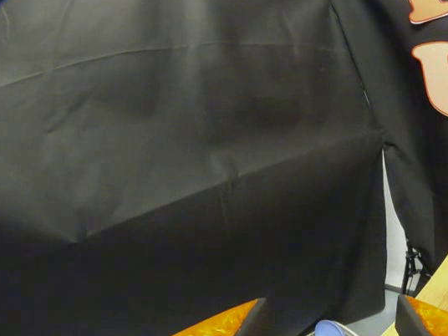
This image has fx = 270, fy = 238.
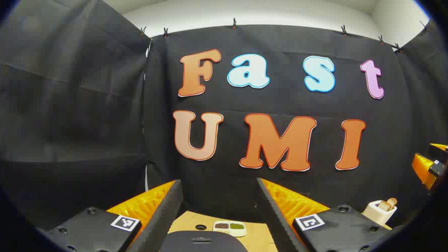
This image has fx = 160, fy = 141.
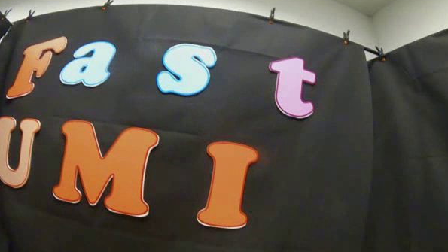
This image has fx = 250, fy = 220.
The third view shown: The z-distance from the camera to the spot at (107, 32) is 0.920 meters.
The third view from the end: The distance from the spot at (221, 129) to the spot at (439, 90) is 0.773 meters.
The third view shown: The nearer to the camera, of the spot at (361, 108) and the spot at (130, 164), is the spot at (130, 164).
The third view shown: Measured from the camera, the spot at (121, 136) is 0.786 meters away.
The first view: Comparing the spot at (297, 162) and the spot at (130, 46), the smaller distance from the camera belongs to the spot at (130, 46).
